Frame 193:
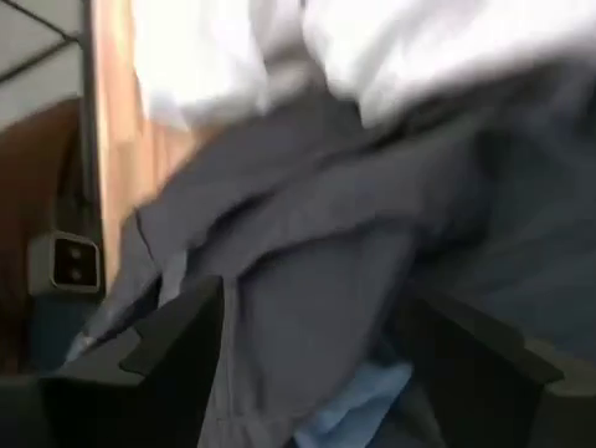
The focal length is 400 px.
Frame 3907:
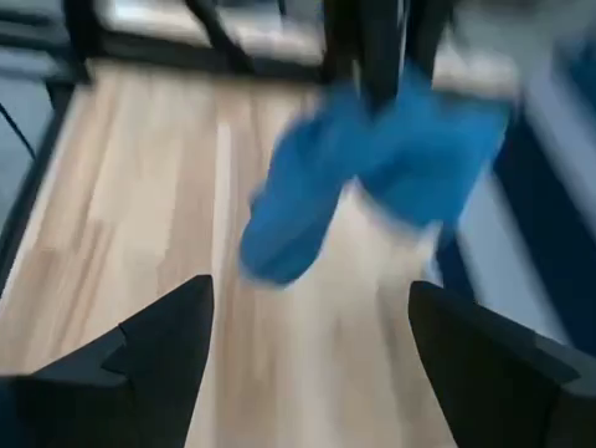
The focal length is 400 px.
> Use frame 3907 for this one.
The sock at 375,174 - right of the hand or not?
yes
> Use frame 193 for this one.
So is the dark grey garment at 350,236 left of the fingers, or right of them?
right
